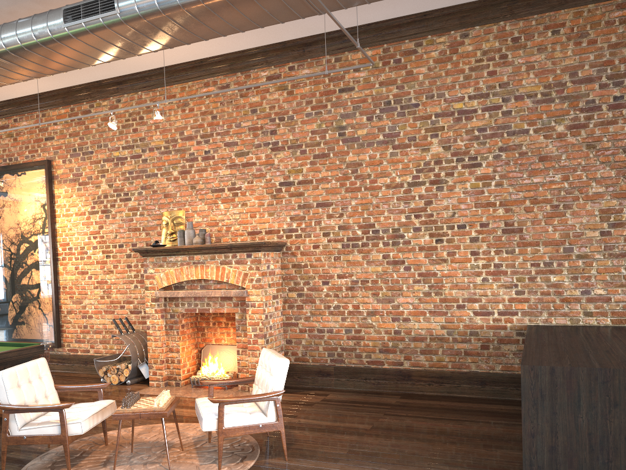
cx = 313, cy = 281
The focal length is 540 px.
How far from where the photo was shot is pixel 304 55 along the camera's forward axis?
6851 millimetres

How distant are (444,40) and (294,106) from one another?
1.97m

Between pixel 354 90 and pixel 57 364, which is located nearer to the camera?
pixel 354 90

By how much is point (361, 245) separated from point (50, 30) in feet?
12.9

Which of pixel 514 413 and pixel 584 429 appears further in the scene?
pixel 514 413

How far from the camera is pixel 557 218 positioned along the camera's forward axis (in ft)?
19.2

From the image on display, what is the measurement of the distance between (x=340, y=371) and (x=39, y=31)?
4830 millimetres

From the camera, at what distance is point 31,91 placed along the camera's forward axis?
8.32 meters

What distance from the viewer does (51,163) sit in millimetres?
8639

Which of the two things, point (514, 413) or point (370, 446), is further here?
point (514, 413)

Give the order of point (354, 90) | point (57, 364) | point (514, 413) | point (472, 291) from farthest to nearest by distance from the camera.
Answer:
point (57, 364)
point (354, 90)
point (472, 291)
point (514, 413)

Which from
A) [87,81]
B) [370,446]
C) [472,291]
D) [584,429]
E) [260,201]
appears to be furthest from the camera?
[87,81]

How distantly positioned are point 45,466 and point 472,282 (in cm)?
467

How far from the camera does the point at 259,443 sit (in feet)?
16.2

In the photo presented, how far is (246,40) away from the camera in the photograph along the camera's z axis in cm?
672

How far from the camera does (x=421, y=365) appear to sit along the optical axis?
21.3 feet

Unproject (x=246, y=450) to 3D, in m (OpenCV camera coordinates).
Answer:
(-0.58, 1.47, 4.73)

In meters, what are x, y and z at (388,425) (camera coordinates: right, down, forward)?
(0.75, 1.42, 5.35)

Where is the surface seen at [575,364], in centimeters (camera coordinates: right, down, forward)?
(185, 59, 383)

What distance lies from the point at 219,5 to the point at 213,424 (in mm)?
3310

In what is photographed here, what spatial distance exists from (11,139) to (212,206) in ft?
13.4

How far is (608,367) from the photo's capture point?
3.69 metres

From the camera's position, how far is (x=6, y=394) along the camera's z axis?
4.34 metres
